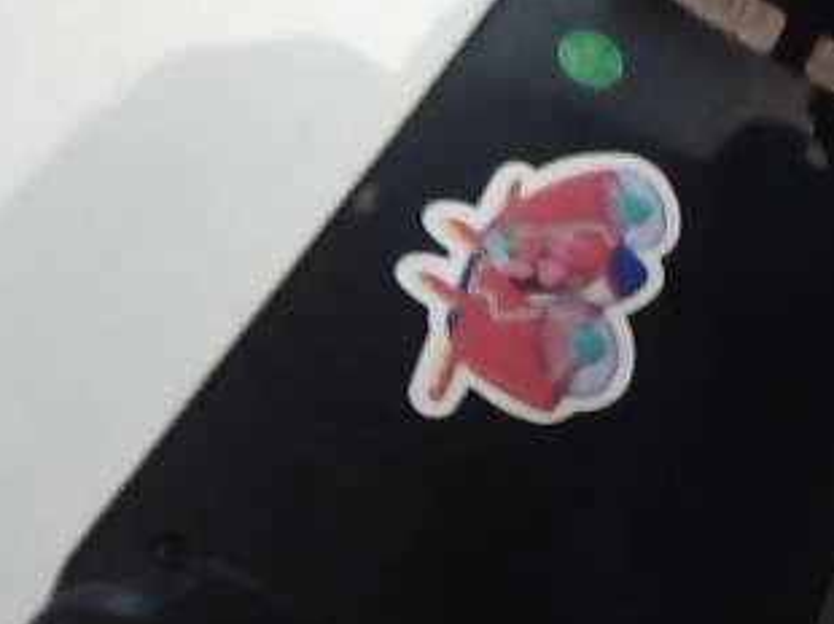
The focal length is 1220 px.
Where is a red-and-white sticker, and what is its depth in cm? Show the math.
Pixel: (539, 283)
Endpoints: (404, 289), (660, 289)
Size in pixels = 660 - 404 = 256 px
Physical size ~ 3.5 cm
Distance from the camera = focal length * physical size / size in pixels = 1220 * 3.5 / 256 = 16.7 cm
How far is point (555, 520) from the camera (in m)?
0.15
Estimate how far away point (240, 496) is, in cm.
13.7
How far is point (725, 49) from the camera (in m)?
0.19
